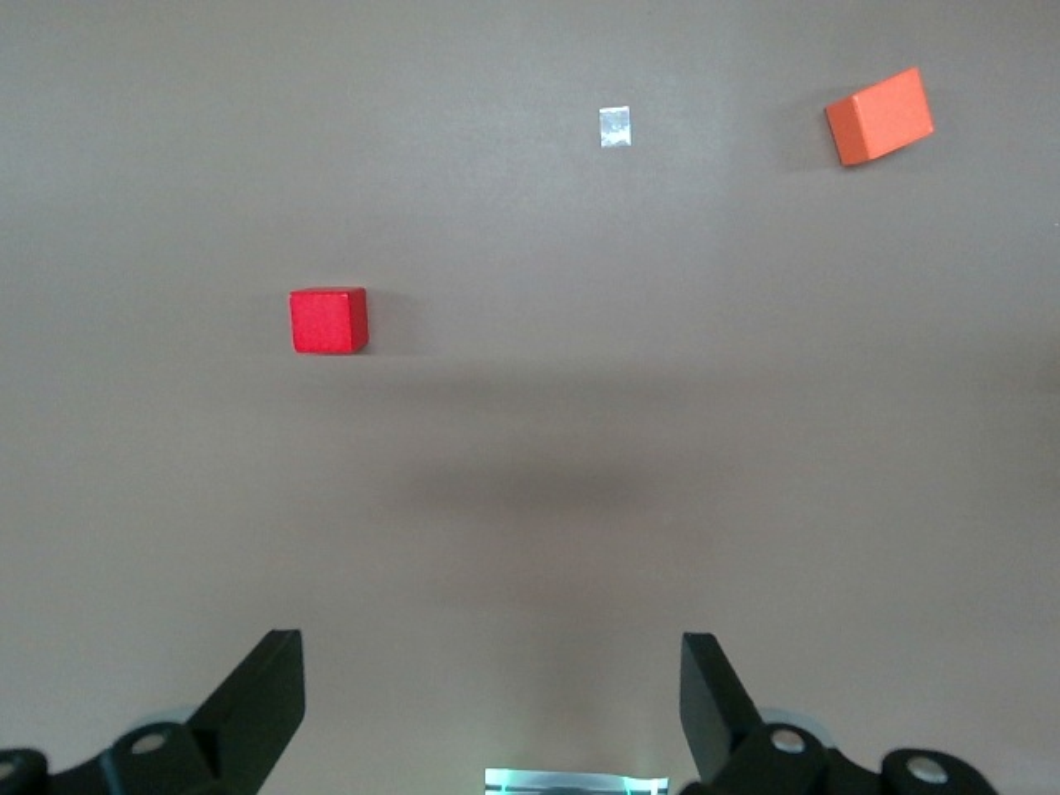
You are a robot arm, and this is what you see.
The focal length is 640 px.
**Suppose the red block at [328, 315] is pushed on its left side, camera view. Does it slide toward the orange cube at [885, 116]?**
yes

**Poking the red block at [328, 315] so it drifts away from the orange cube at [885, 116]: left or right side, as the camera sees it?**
right

